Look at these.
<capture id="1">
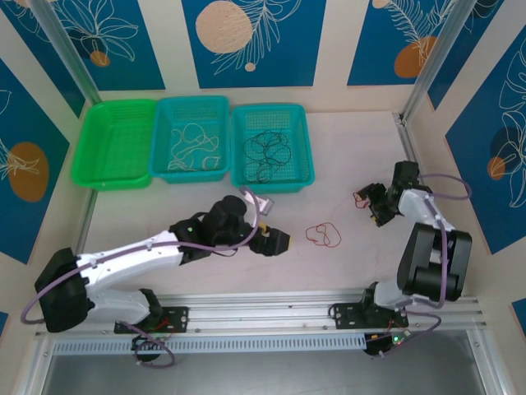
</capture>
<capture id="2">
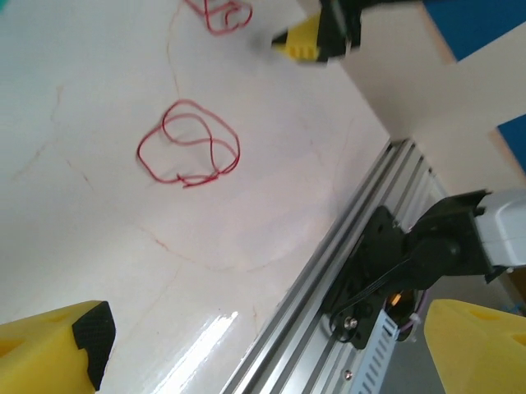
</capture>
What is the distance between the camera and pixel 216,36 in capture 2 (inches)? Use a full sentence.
The distance from the camera to pixel 216,36 in capture 2 is 14.7 in.
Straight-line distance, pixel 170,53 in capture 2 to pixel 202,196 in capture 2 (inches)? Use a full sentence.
From pixel 170,53 in capture 2 to pixel 202,196 in capture 2 it is 6.0 in.
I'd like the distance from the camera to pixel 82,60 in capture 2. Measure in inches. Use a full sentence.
The camera is separated from pixel 82,60 in capture 2 by 10.6 in.
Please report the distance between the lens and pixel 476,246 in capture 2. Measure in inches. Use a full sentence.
Pixel 476,246 in capture 2 is at a depth of 11.0 in.
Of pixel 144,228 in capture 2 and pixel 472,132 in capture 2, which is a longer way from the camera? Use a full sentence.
From the camera's viewpoint, the farther of pixel 144,228 in capture 2 and pixel 472,132 in capture 2 is pixel 472,132 in capture 2.
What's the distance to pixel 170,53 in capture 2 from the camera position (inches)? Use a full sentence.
Judging by eye, pixel 170,53 in capture 2 is 12.8 in from the camera.
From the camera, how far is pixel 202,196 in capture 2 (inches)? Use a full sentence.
The distance from the camera to pixel 202,196 in capture 2 is 11.7 in.
